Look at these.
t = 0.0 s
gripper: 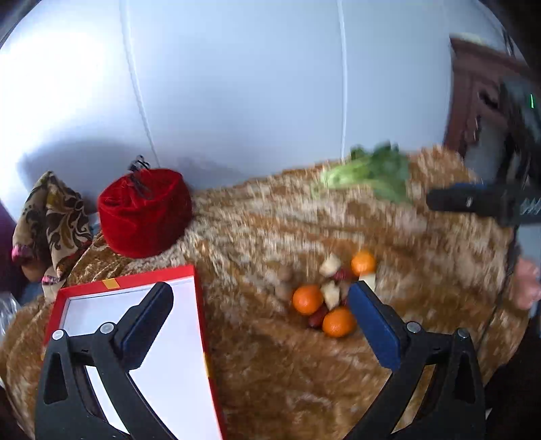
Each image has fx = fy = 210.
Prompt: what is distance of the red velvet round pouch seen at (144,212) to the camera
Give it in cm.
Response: 26.4 cm.

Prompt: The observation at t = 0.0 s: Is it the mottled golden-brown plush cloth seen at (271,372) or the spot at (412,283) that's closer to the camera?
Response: The mottled golden-brown plush cloth seen at (271,372).

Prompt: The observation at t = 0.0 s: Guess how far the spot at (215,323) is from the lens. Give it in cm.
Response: 21.7 cm.

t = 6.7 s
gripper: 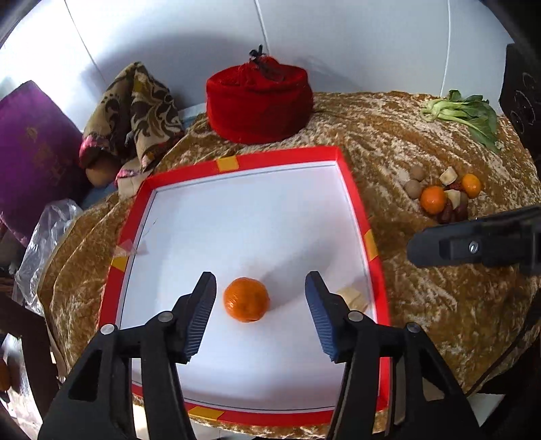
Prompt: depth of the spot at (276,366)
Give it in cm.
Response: 13.7 cm.

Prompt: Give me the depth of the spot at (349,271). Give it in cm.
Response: 17.0 cm.

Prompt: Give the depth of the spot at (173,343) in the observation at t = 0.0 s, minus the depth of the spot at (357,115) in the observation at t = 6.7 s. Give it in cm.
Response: -8.0 cm.

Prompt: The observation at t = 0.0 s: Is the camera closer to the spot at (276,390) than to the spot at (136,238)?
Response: Yes.

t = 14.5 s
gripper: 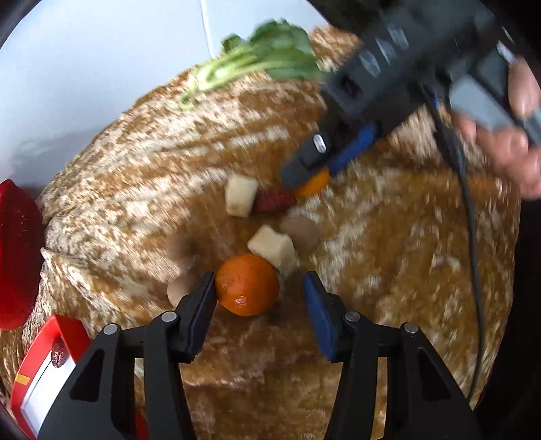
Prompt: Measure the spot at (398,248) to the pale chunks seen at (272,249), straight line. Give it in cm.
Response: 8.8 cm.

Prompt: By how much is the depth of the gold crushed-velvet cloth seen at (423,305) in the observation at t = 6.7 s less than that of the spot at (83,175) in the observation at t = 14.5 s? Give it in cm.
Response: 3.1 cm.

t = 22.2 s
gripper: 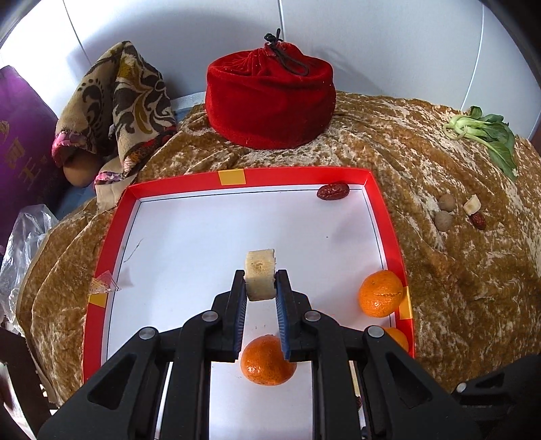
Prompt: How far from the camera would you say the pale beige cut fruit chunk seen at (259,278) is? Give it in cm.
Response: 10.9 cm.

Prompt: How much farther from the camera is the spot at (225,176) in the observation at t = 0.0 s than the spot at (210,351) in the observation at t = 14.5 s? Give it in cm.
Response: 32.2 cm.

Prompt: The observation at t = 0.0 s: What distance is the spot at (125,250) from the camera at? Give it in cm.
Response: 27.7 cm.

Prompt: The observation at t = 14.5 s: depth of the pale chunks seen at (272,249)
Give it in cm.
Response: 11.3 cm.

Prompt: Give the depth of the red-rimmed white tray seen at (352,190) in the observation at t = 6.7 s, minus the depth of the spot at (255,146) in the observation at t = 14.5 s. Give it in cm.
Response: 4.2 cm.

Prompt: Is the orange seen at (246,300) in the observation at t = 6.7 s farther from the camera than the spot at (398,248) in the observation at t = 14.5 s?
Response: Yes.

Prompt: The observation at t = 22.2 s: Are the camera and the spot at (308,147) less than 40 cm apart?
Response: Yes.

